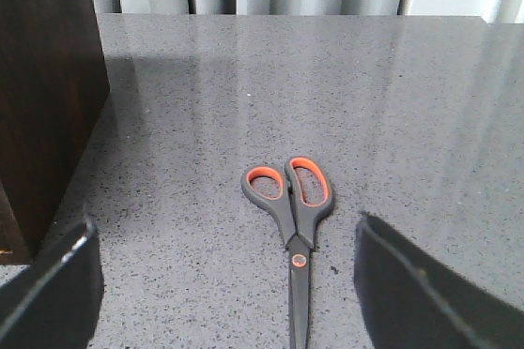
Is the scissors @ column 292, row 222 further left than the gripper is? Answer in JSON. Answer: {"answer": false}
Tell me the along-axis distance from the gripper's tips to the scissors @ column 292, row 222. Give it in millimetres. Roughly is fine. Answer in JSON. Answer: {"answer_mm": 214}
